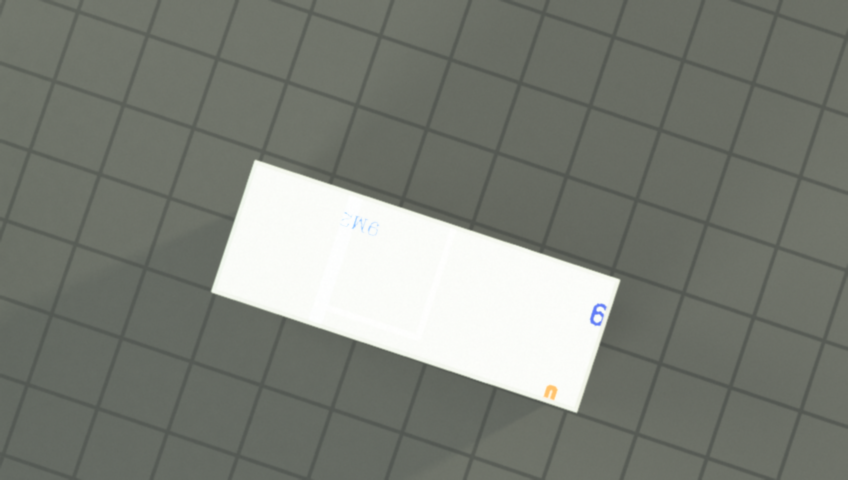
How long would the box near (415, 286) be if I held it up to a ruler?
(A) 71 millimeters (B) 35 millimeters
(A) 71 millimeters
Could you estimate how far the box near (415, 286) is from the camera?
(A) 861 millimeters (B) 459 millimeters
(B) 459 millimeters
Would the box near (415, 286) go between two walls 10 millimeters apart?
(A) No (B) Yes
(A) No
